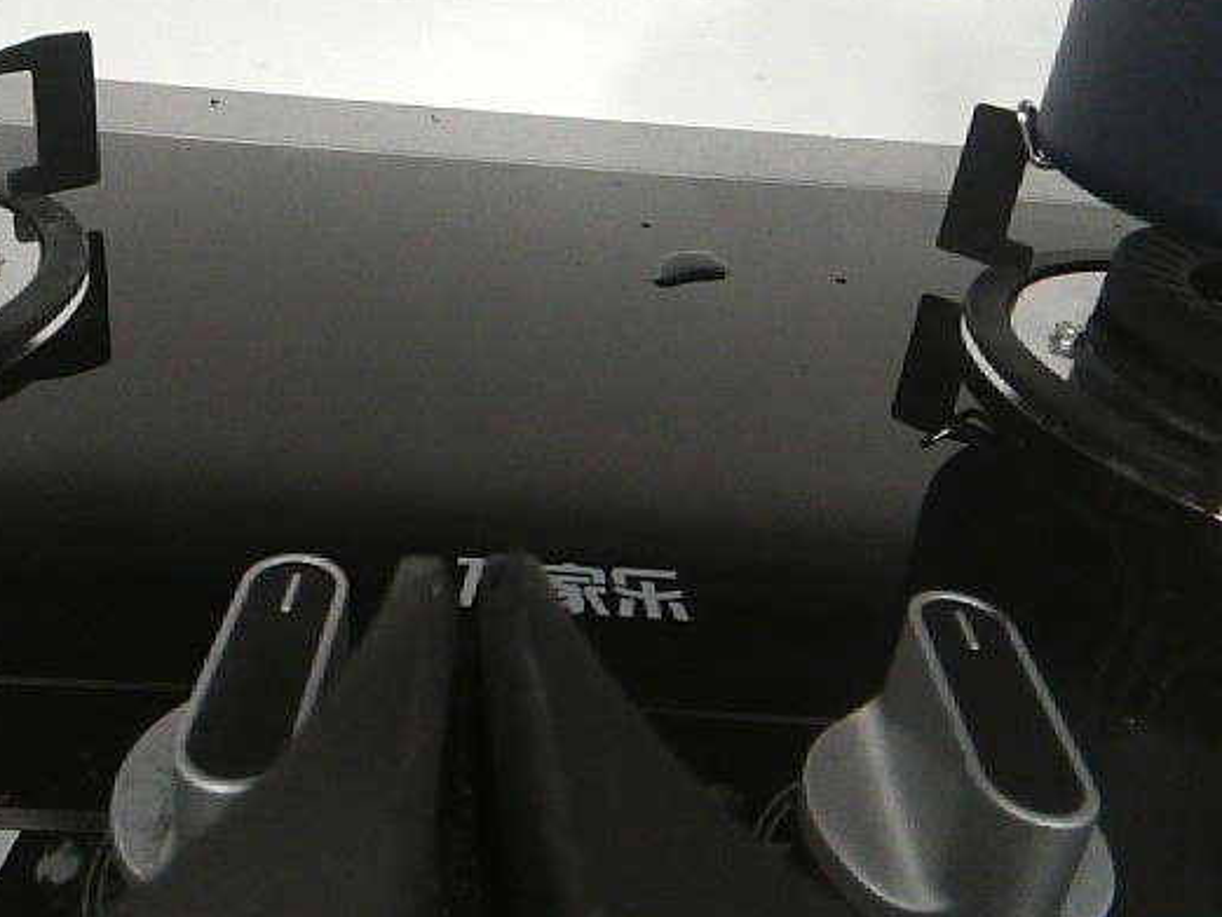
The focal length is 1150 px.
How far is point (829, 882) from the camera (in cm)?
15.4
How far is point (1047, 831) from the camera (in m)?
0.14
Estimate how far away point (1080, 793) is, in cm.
14.1
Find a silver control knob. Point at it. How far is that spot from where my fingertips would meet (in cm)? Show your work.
Where the fingertips would meet: at (468, 641), depth ≈ 11.6 cm
Silver control knob: at (948, 805), depth ≈ 14.7 cm
Forward = object depth - fingertip depth = 14.7 - 11.6 = 3.1 cm
Right of the fingertips ≈ 6.0 cm
Down from the fingertips ≈ 2.9 cm
Total distance = √(forward² + right² + down²) = √(3.1² + 6.0² + 2.9²) = 7.3 cm
